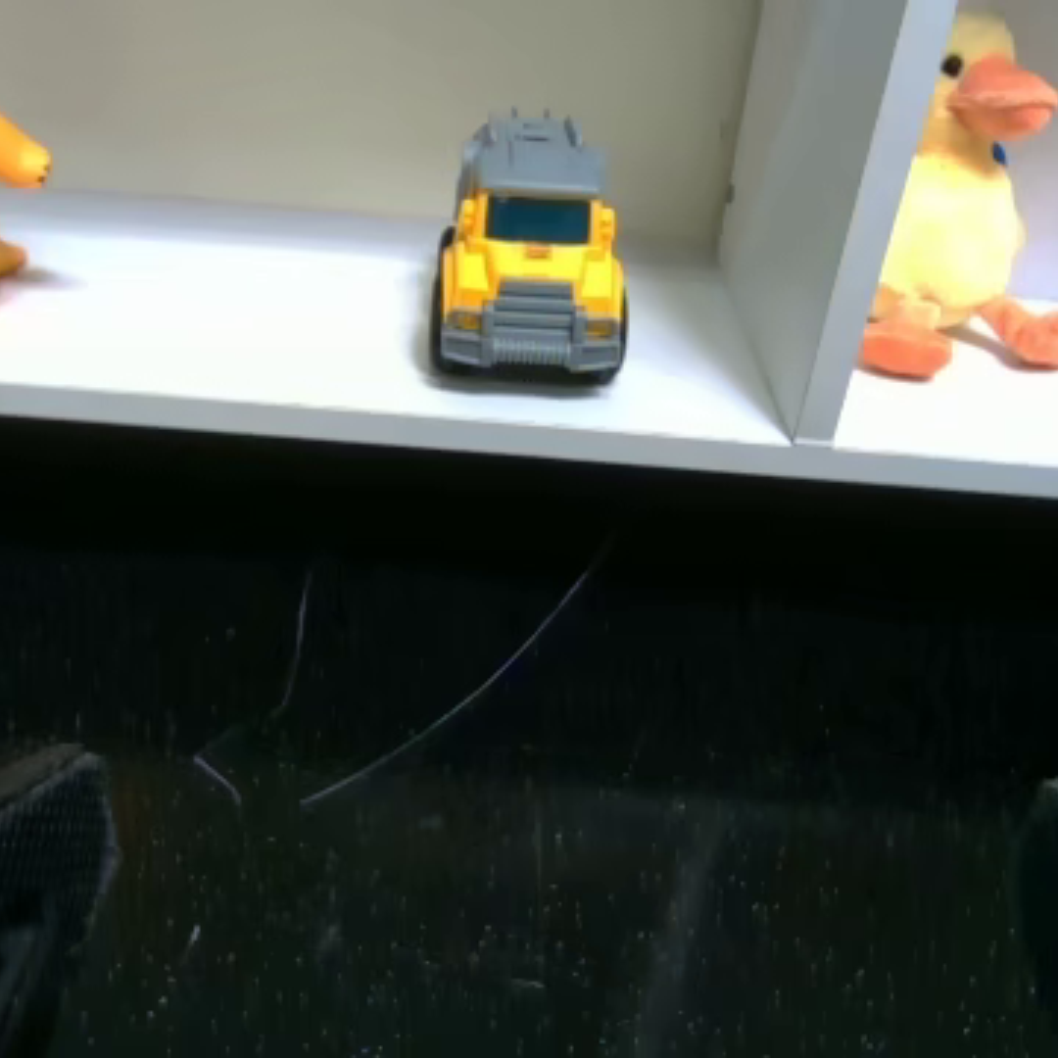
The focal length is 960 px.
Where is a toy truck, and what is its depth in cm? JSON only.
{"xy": [530, 277], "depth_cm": 28.1}
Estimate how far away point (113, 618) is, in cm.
34.4
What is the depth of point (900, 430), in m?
0.305
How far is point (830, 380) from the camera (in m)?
0.285
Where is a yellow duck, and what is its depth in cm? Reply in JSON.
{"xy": [956, 245], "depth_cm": 34.2}
